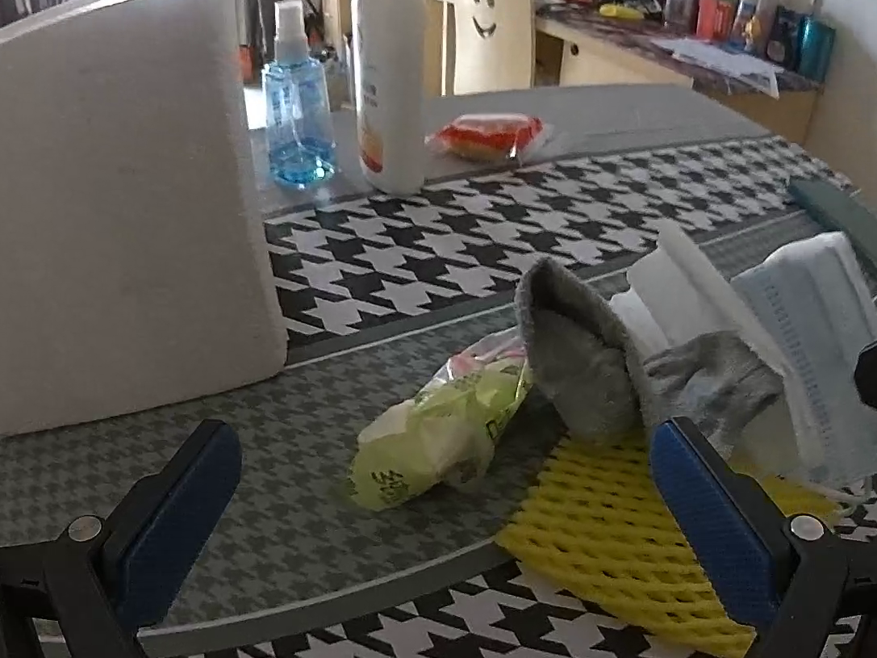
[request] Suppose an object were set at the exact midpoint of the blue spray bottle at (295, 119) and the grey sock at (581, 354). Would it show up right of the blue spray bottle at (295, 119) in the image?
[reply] Yes
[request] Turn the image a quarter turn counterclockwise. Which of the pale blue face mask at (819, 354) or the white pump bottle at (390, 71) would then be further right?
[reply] The pale blue face mask
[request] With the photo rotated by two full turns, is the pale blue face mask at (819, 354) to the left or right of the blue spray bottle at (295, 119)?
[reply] Right
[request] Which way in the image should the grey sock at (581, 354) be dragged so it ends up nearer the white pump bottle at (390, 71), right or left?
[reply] Left
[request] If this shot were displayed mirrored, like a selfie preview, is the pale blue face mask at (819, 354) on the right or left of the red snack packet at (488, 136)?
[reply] Left
